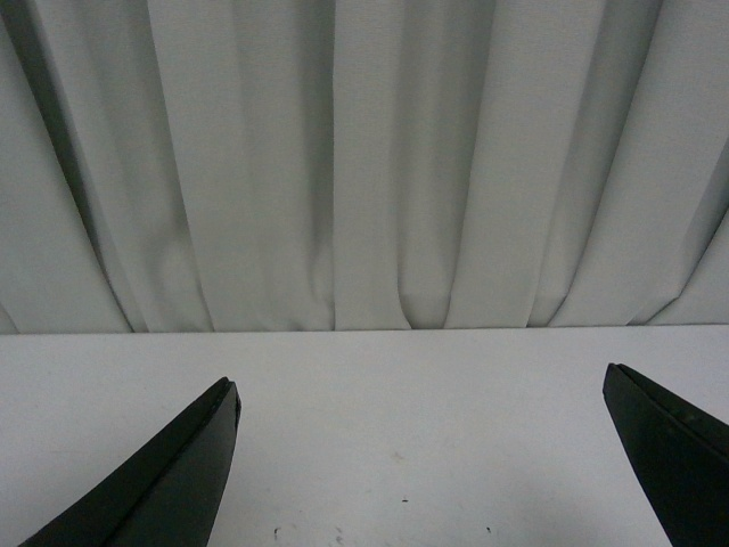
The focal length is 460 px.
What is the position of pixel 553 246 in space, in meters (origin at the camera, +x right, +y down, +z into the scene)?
(0.198, -0.034, 0.476)

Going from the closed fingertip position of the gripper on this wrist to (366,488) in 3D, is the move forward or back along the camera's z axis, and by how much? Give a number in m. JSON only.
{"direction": "forward", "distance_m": 0.275}

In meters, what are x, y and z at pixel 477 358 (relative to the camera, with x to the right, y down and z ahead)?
(0.127, 0.090, 0.511)

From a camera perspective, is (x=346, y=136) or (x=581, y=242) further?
(x=581, y=242)

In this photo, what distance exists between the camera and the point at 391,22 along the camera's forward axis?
1.104ft

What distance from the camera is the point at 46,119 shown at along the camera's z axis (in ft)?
1.36

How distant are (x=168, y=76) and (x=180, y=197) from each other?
12.2 cm

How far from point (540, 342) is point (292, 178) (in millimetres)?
341

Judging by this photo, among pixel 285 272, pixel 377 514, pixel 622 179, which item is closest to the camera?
pixel 377 514

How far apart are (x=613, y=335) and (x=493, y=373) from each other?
6.75 inches

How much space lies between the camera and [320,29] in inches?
14.16

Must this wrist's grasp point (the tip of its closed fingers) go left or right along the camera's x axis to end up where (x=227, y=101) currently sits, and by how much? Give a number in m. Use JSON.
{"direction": "left", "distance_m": 0.120}

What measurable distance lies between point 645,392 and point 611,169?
405mm

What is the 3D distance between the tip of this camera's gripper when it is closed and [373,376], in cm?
39.7

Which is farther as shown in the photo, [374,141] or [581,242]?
[581,242]

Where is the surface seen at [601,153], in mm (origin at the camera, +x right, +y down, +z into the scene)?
(221, -117, 420)

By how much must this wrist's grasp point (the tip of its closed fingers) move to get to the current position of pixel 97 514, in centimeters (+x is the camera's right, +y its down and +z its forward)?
(-4.8, 1.3, -3.3)

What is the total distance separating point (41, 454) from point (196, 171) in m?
0.29

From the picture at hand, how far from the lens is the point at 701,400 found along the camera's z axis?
1.488 feet

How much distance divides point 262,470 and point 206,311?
0.22 meters

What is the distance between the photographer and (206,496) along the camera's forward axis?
0.288ft

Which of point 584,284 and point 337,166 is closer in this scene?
point 337,166

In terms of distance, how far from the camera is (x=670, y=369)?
492 millimetres

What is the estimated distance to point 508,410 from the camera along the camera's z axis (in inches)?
17.56

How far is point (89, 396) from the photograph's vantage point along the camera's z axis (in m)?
0.47

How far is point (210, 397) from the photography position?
0.302 ft

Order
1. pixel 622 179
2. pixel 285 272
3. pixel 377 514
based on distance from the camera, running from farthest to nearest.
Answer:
pixel 285 272
pixel 622 179
pixel 377 514
